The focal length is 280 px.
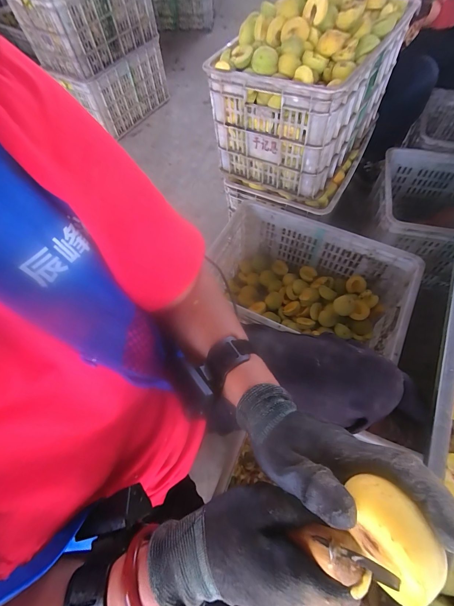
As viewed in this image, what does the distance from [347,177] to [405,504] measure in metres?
0.952

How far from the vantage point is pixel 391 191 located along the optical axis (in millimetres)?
1058

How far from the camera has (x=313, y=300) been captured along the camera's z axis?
0.869 meters

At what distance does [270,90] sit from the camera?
63.5 centimetres

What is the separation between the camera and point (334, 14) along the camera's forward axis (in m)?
0.706

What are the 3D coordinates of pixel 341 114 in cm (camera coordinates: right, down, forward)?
(26.5, -43.0, 65.7)

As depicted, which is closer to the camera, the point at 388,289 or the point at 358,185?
the point at 388,289

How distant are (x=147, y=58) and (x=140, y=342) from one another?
7.040 ft

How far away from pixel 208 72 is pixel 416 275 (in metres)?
0.727

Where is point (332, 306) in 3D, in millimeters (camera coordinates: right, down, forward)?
(322, 14, 845)

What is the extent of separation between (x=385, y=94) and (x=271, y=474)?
3.816 ft

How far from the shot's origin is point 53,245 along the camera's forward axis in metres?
0.165

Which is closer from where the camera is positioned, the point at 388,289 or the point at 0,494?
the point at 0,494

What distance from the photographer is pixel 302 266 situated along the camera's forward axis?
0.956m

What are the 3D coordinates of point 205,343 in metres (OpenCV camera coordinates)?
(-0.023, 0.046, 0.305)

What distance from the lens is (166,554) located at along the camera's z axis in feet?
0.614

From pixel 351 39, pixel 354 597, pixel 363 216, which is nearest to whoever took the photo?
pixel 354 597

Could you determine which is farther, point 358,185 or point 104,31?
point 104,31

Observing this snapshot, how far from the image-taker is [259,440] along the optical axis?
0.218 meters

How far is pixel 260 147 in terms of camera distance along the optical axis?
2.549ft

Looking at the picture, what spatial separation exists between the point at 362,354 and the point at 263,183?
0.647 m

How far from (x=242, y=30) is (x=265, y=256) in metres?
0.613

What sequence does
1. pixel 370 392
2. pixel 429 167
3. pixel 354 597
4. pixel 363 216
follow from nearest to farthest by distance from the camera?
pixel 354 597 → pixel 370 392 → pixel 429 167 → pixel 363 216
